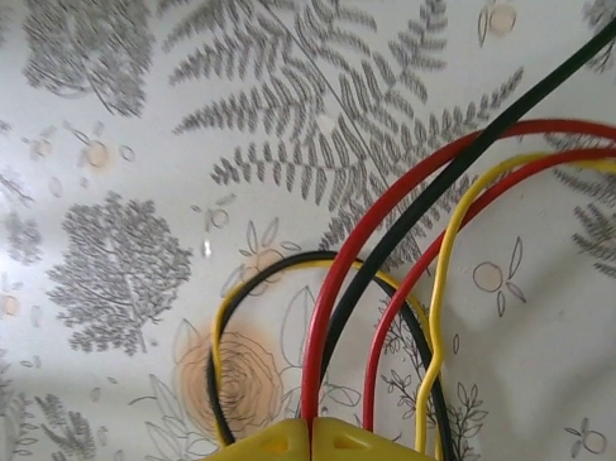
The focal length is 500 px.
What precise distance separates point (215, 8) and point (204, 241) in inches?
3.16

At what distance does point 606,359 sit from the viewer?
0.428 feet

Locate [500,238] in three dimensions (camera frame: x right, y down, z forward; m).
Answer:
(0.055, 0.002, 0.140)

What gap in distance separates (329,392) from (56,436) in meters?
0.113

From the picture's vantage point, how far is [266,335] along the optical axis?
0.525ft

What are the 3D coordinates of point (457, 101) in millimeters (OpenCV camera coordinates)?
(43, -37, 146)

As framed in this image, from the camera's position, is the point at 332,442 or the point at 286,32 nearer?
the point at 332,442

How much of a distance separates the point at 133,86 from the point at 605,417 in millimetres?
183

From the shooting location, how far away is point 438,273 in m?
0.135

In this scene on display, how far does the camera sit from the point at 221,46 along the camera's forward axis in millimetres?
171

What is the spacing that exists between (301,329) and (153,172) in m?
0.077

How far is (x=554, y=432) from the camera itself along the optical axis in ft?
0.437

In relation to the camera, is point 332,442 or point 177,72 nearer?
point 332,442

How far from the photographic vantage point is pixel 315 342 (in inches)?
3.64

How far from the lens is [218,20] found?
17.2cm

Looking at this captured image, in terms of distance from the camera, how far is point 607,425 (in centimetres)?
12.9

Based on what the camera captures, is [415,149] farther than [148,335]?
No

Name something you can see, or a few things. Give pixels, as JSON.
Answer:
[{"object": "red cable", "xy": [332, 294]}]
